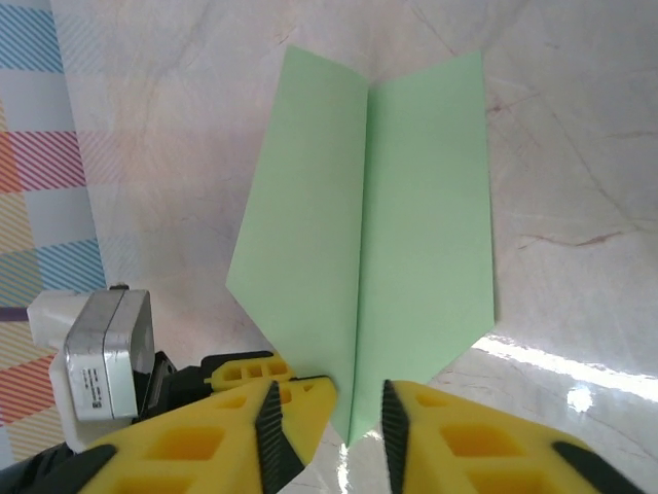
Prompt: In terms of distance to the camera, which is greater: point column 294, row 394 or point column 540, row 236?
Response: Point column 294, row 394.

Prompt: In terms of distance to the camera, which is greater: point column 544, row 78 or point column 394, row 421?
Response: Point column 544, row 78.

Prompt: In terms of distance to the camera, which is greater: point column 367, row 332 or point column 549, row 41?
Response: Point column 367, row 332.

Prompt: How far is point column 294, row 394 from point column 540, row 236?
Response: About 5 in.

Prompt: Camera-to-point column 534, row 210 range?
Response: About 5 in.

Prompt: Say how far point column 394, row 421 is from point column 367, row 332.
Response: About 5 in.

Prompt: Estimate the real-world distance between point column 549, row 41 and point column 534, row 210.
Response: About 2 in.

